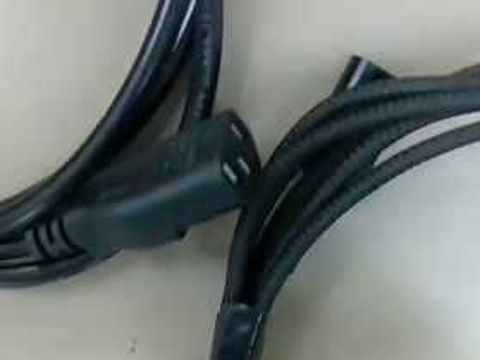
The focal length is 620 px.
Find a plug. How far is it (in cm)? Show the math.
Position in the image: (195, 176)
Edges: (141, 153), (183, 236)
Size in the image = sqrt((183 - 141)^2 + (236 - 153)^2) = 93 px
Actual size: about 2.0 cm
Distance from the camera = focal length * actual size / size in the image = 620 * 2.0 / 93 = 13.3 cm
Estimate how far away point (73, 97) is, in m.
0.15
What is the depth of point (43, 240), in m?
0.14
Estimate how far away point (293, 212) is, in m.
0.14
